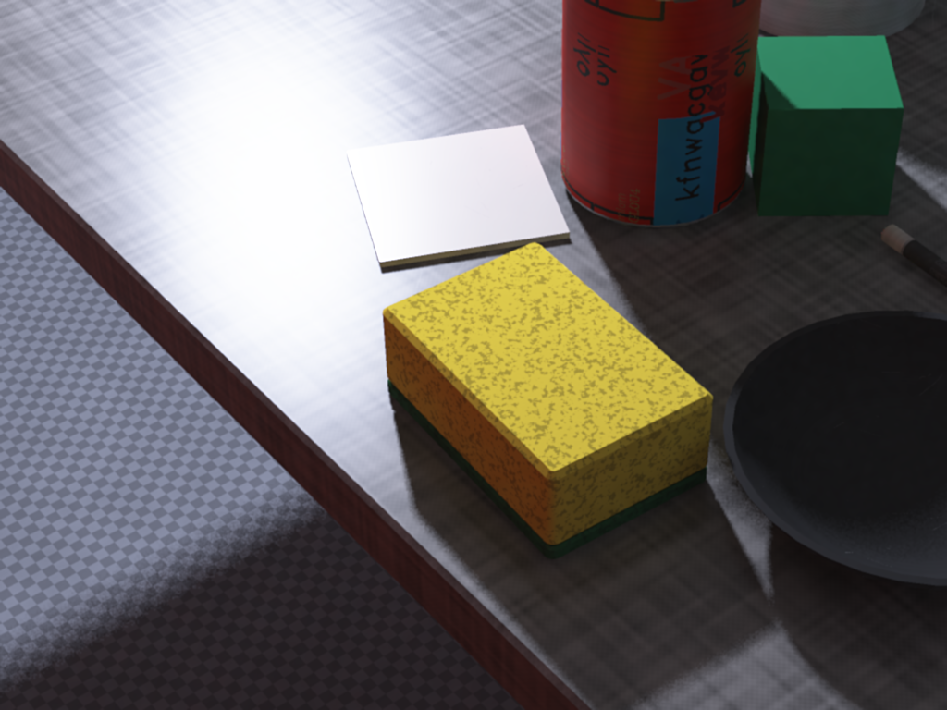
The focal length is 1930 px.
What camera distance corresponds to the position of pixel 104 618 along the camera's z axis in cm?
161.5

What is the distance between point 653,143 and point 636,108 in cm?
1.6

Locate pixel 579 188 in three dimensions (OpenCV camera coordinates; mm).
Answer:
(41, -65, 754)

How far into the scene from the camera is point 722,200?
2.461ft

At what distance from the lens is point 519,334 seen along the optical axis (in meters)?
0.65

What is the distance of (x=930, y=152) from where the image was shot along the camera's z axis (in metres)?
0.79

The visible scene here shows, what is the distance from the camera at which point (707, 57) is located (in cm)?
69.9

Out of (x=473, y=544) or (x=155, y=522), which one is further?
(x=155, y=522)

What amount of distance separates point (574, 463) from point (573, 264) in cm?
15.2

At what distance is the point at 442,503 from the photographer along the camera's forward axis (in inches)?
25.36

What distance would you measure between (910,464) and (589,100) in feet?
0.60

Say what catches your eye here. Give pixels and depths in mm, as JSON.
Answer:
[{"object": "sponge", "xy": [547, 397], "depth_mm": 624}, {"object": "tile", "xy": [455, 195], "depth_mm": 767}]

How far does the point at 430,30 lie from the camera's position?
86.4cm

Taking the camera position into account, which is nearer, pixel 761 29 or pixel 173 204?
pixel 173 204

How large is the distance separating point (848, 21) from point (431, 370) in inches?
12.00

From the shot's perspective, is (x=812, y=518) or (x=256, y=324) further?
(x=256, y=324)

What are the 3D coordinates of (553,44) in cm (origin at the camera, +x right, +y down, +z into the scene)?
(3.5, -13.7, 85.3)

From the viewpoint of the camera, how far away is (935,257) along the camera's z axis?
72.4cm
